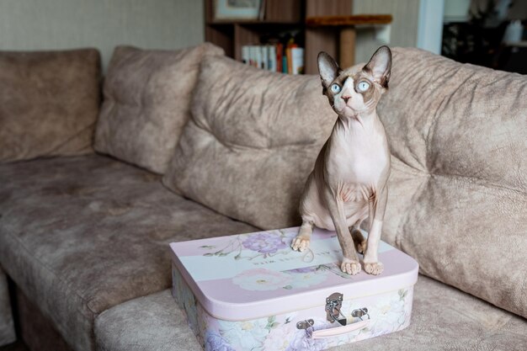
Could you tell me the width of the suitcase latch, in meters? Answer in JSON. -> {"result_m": 0.03}
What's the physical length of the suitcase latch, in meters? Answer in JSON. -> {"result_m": 0.05}
